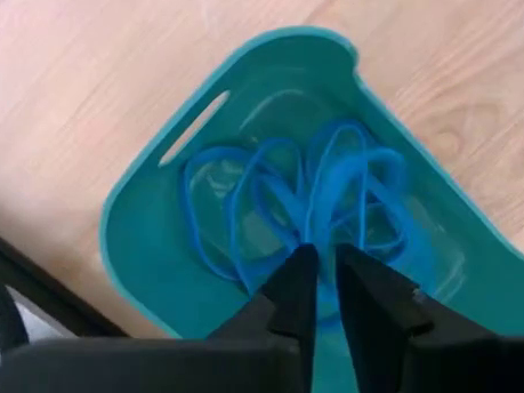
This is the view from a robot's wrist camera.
[request] Looking at the gripper, is the turquoise basket near 148,242 off to its left or its right?
[reply] Should be left.
[request] Is the gripper going to be short of the turquoise basket near 148,242 even after moving 1 centimeter in the direction it points? (Y/N)
[reply] Y
